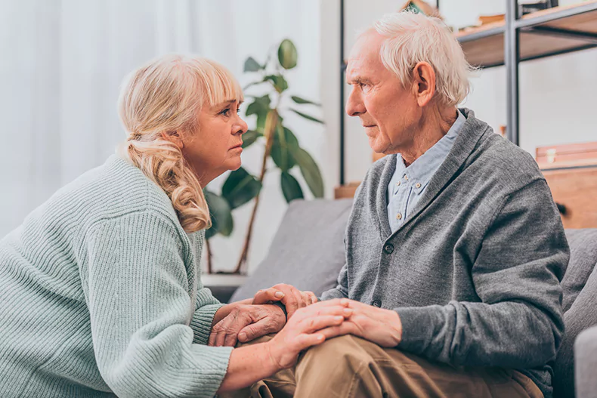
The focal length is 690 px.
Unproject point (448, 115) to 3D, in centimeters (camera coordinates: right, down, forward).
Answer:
(34, -19, 154)

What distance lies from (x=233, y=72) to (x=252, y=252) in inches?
37.4

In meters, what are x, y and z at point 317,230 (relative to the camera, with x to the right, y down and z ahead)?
(0.06, 0.11, 2.40)

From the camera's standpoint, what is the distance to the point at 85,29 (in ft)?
10.2

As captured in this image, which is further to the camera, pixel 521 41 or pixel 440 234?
pixel 521 41

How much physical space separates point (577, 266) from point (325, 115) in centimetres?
237

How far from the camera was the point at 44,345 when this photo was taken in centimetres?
128

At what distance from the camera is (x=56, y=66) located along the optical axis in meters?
3.03

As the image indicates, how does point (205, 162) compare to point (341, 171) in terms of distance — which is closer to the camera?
point (205, 162)

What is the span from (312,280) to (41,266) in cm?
100

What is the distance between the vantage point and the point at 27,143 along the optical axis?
293 centimetres

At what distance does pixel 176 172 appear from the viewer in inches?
55.0

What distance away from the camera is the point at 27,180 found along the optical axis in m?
2.93

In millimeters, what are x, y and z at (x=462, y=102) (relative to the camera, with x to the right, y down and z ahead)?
(381, -224, 1593)

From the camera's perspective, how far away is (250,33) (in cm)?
362

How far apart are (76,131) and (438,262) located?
2.16m

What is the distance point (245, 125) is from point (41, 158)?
1694mm

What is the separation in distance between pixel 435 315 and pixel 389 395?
0.52ft

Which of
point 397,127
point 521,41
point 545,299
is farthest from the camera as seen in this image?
point 521,41

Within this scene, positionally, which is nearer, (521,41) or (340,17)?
(521,41)

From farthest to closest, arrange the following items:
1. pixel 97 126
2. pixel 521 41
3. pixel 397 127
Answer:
pixel 97 126 > pixel 521 41 > pixel 397 127

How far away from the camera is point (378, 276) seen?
1439 mm

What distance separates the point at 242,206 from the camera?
3.43 m
